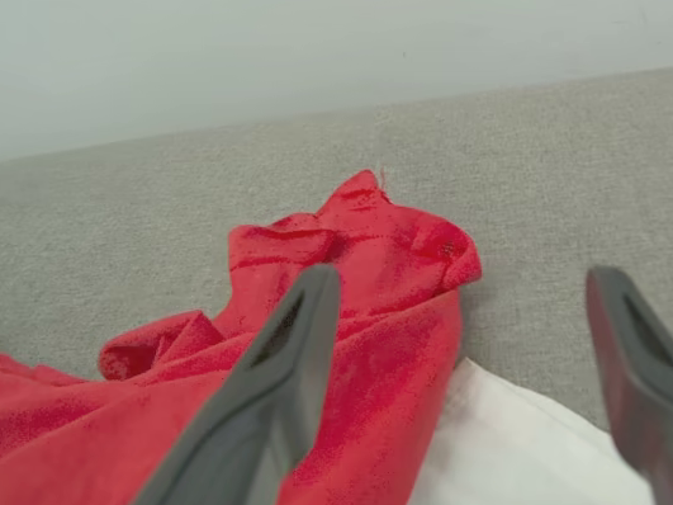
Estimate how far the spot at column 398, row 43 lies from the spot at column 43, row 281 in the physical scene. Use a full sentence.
The 3D distance between the spot at column 43, row 281 and the spot at column 398, row 43 comes to 15.3 in.
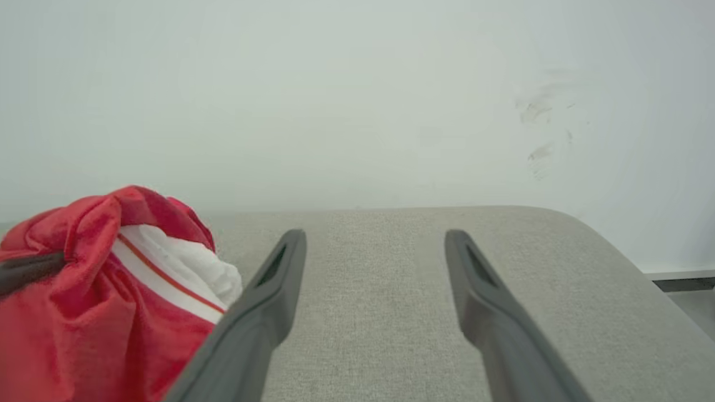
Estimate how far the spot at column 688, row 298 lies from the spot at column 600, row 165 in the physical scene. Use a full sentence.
The 3D distance between the spot at column 600, row 165 and the spot at column 688, row 298 comes to 17.9 in.
